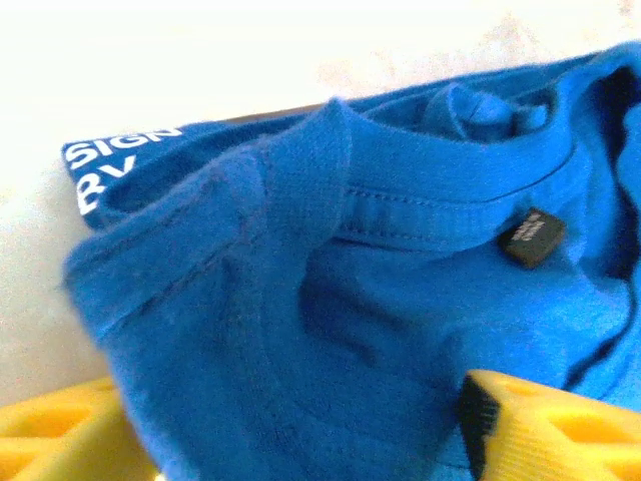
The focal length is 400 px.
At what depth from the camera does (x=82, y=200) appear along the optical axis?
7.7cm

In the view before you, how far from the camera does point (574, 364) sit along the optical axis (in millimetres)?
110

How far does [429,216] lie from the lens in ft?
0.303

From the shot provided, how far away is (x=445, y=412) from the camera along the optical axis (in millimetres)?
90

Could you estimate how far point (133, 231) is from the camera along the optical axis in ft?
0.211

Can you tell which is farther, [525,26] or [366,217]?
[525,26]

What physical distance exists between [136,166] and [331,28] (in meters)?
0.078

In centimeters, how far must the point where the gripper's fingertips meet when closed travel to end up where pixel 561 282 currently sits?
7.3

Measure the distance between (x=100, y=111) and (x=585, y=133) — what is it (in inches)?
5.88

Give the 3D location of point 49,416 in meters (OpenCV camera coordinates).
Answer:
(-0.049, 0.032, 0.072)

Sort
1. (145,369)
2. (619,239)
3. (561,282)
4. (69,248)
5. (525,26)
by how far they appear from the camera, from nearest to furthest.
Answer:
(145,369)
(69,248)
(561,282)
(619,239)
(525,26)

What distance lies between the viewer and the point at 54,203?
0.083m

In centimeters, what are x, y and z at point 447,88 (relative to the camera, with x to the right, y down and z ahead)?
(3.5, -4.1, 10.3)

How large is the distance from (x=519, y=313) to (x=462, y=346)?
2.1 centimetres

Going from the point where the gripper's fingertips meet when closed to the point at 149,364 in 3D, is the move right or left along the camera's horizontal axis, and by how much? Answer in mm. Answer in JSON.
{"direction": "left", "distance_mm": 28}

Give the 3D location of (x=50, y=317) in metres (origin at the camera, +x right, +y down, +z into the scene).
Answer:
(-0.056, 0.016, 0.083)

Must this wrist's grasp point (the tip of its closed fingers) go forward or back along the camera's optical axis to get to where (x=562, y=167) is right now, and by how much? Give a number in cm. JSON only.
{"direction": "forward", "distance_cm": 2.4}

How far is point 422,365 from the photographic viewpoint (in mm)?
90

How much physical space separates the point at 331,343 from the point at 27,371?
6.4 centimetres

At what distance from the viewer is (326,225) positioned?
7.9cm

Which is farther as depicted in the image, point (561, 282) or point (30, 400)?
point (561, 282)

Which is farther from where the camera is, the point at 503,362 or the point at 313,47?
the point at 313,47

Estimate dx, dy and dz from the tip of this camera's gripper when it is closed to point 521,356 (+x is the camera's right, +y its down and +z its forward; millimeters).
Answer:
(51, -6, 3)

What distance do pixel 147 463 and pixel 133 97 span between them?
8.0 cm

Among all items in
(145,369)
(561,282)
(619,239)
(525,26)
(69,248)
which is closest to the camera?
(145,369)

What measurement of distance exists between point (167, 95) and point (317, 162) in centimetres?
4.6

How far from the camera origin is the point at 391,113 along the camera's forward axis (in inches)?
4.18
